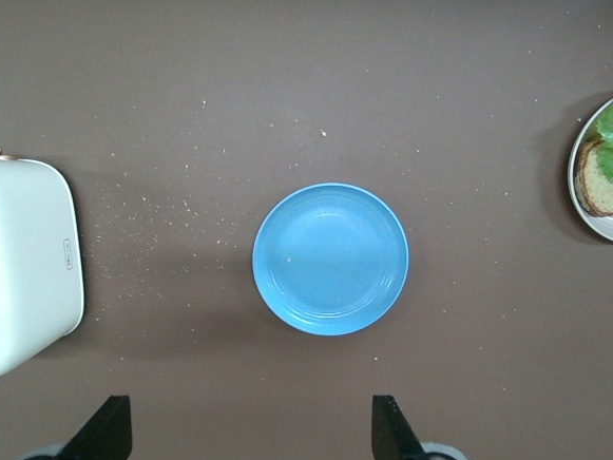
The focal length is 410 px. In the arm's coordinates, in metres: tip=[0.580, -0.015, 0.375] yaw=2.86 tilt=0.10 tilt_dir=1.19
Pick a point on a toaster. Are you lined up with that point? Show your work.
Toaster: at (13, 266)
Where the gripper would land: (273, 242)
Offset right in the image: about -0.252 m
Offset up in the image: about 0.006 m (measured parallel to the ground, though from here the point appears below the landing spot)
Image right, in the arm's axes = (cos(yaw), sin(yaw)) = (cos(2.86), sin(2.86)) = (-0.961, 0.278)
Image up, in the arm's axes = (-sin(yaw), cos(yaw)) = (-0.278, -0.961)
Move = offset right * image right + offset up * image up = -0.252 * (-0.961, 0.278) + 0.006 * (-0.278, -0.961) = (0.241, -0.076) m
New position = tip + move = (0.580, -0.015) + (0.241, -0.076) = (0.821, -0.091) m
Distance to move = sqrt(0.241^2 + (-0.076)^2) = 0.253 m
Lined up (within 0.02 m)? 0.253 >= 0.02, so no
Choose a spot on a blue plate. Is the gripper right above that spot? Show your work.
Blue plate: at (330, 257)
Where the gripper would land: (273, 242)
Offset right in the image: about 0.074 m
Offset up in the image: about -0.022 m
Image right, in the arm's axes = (cos(yaw), sin(yaw)) = (cos(2.86), sin(2.86)) = (-0.961, 0.278)
Image up, in the arm's axes = (-sin(yaw), cos(yaw)) = (-0.278, -0.961)
Move = offset right * image right + offset up * image up = 0.074 * (-0.961, 0.278) + (-0.022) * (-0.278, -0.961) = (-0.065, 0.042) m
New position = tip + move = (0.580, -0.015) + (-0.065, 0.042) = (0.515, 0.027) m
Distance to move = sqrt((-0.065)^2 + 0.042^2) = 0.077 m
Lined up (within 0.02 m)? 0.077 >= 0.02, so no
